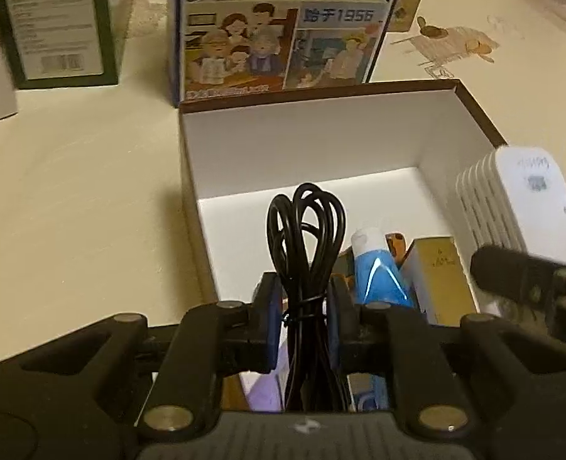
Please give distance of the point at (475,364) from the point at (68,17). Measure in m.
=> 0.472 meters
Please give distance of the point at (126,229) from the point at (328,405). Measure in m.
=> 0.299 meters
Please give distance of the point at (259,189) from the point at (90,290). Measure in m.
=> 0.175 meters
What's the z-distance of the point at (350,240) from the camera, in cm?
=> 41.2 centimeters
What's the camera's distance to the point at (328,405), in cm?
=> 13.9 centimeters
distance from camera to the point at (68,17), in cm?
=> 40.3 centimeters
